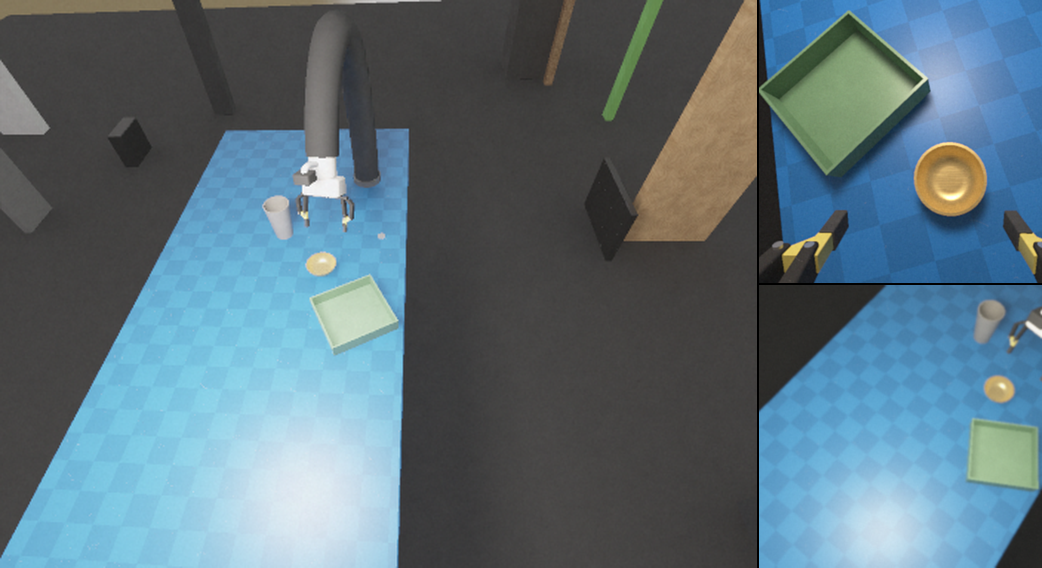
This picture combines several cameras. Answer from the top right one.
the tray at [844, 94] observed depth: 32 centimeters.
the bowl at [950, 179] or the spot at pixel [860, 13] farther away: The spot at pixel [860, 13].
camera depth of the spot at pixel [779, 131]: 34 centimeters.
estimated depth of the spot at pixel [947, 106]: 29 centimeters.
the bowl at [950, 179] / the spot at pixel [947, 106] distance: 10 centimeters.
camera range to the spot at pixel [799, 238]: 29 centimeters.
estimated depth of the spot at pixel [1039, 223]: 23 centimeters.
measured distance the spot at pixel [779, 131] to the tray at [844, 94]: 11 centimeters.
